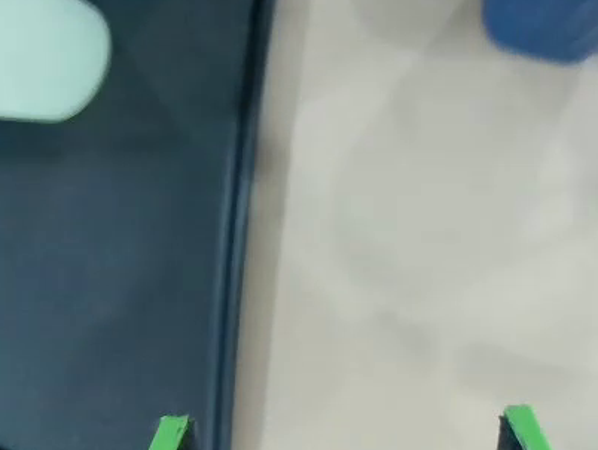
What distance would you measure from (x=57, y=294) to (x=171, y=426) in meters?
0.185

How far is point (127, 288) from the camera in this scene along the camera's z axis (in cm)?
26.6

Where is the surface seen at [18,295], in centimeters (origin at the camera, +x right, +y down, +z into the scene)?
(-16.5, 3.8, 28.6)

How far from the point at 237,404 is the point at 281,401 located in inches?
0.93

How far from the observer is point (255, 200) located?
0.829 feet

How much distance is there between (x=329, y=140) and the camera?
0.801ft

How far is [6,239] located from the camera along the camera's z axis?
0.941 ft

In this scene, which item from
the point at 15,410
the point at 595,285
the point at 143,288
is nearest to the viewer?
the point at 595,285

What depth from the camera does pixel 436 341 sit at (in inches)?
9.23

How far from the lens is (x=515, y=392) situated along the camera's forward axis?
0.741ft

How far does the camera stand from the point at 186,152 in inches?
10.10

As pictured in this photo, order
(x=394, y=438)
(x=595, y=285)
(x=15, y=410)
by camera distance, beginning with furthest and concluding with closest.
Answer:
(x=15, y=410), (x=394, y=438), (x=595, y=285)

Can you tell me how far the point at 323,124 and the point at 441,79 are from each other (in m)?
0.057

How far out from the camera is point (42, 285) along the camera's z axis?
28.1 centimetres

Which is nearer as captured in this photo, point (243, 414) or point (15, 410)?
point (243, 414)

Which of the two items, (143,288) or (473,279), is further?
(143,288)

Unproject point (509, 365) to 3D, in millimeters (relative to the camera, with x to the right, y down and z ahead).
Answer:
(96, 63, 226)

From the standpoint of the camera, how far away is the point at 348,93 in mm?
241

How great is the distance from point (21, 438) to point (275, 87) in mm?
259

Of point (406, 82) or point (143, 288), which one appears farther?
point (143, 288)

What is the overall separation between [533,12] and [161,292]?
0.207 m

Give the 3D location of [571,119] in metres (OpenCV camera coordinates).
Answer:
(0.121, -0.050, 0.218)

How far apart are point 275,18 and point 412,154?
3.67 inches
